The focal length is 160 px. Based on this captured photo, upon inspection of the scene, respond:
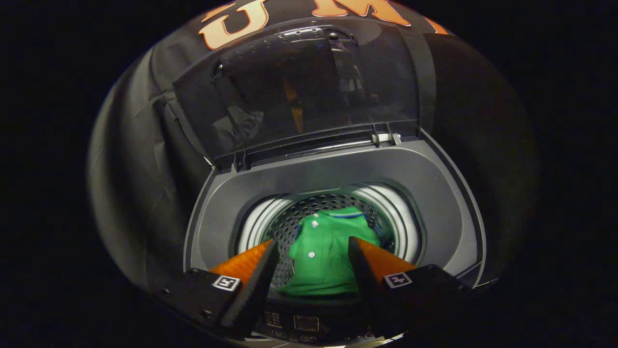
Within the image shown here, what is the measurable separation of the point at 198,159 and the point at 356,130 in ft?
2.180

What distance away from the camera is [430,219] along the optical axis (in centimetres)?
17.6

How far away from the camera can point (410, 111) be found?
223 mm

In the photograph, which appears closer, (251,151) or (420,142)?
(420,142)

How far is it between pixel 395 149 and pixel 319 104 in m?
0.156

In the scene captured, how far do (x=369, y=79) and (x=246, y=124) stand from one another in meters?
0.244

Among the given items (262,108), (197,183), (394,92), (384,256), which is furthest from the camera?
(197,183)

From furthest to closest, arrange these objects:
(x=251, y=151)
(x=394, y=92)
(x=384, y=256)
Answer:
(x=251, y=151), (x=394, y=92), (x=384, y=256)

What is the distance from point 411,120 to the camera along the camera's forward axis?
235 millimetres

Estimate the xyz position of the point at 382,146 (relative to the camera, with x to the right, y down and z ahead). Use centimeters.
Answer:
(11.5, -5.7, 24.0)

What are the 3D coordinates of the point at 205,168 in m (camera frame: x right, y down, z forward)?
(-0.499, -0.038, 0.591)

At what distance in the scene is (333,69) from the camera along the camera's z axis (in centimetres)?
18.8

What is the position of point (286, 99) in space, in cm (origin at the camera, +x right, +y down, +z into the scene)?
(-4.7, -15.3, 23.6)

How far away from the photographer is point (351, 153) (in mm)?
247

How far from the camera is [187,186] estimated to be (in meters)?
0.512

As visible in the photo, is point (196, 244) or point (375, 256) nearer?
point (375, 256)

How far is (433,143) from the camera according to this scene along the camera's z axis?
0.647 ft

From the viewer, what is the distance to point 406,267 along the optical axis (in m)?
0.073

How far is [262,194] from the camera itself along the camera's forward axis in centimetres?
31.7

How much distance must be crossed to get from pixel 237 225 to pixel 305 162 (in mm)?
198

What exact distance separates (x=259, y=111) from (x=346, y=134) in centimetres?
16.7

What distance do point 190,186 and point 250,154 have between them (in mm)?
489

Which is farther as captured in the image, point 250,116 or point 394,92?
point 250,116
